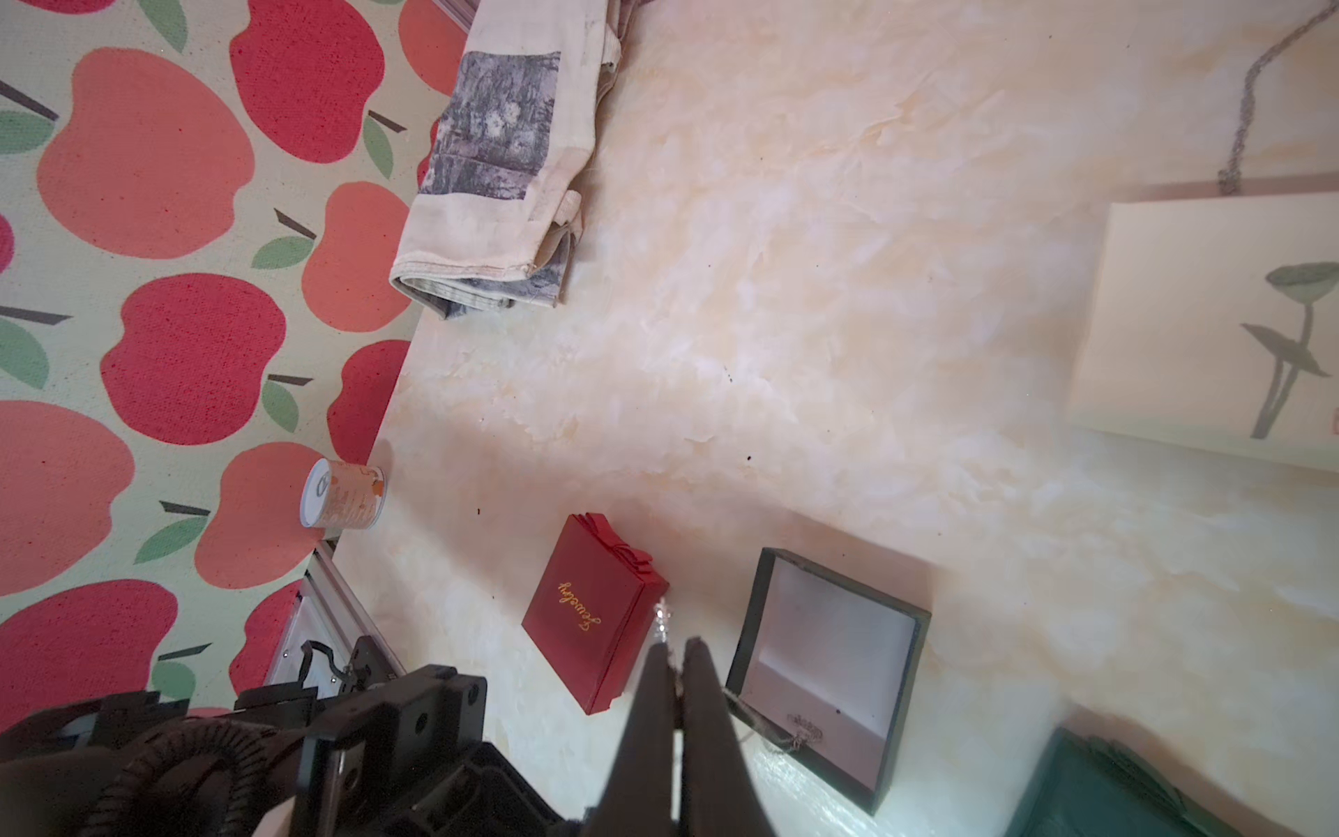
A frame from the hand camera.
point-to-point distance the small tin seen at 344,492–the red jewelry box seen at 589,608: 40.4 cm
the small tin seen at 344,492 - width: 9.3 cm
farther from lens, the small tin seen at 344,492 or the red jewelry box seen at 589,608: the small tin
